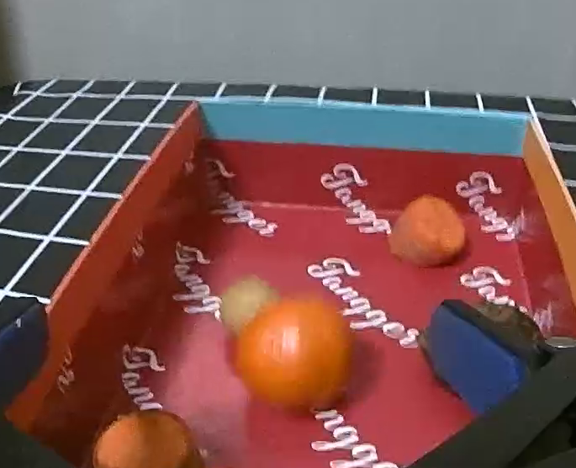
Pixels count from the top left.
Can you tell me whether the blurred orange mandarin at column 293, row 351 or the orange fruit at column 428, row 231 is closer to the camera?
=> The blurred orange mandarin
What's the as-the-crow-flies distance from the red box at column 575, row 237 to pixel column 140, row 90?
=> ~35.6 cm
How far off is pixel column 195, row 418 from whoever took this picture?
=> ~21.1 cm
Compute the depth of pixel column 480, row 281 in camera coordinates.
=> ~26.9 cm
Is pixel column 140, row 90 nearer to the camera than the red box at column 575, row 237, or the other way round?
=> The red box at column 575, row 237
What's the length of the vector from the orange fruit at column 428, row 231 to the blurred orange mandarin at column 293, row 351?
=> ~10.2 cm
